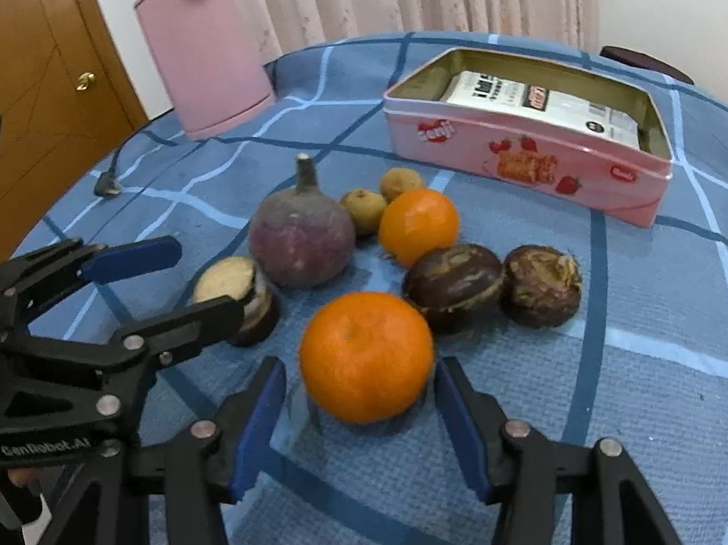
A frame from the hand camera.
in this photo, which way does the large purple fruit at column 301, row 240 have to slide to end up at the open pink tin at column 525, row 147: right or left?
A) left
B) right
B
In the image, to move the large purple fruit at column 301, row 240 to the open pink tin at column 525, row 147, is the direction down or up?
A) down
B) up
B
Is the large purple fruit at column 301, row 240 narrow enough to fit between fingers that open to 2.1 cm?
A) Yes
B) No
B
